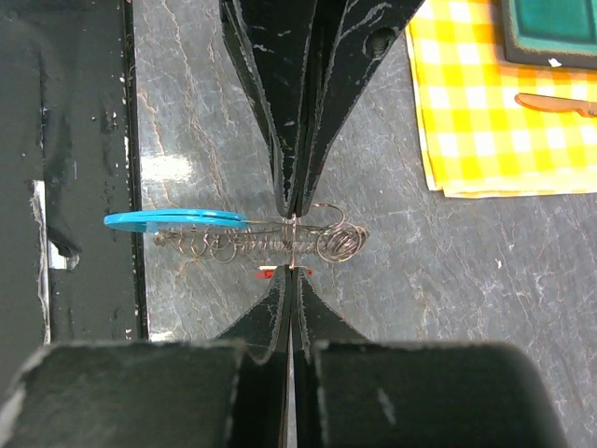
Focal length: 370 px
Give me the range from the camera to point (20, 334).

Approx. 10.2 in.

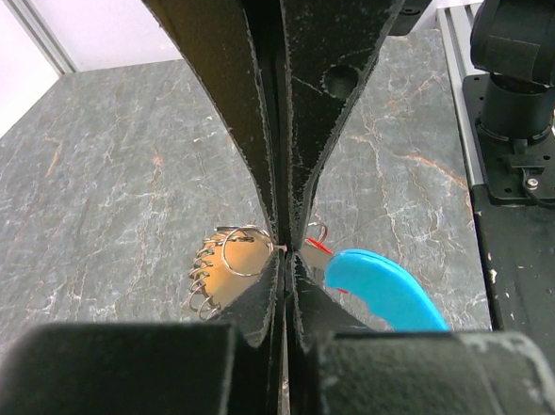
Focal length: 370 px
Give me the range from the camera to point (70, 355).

Approx. 1.3 in.

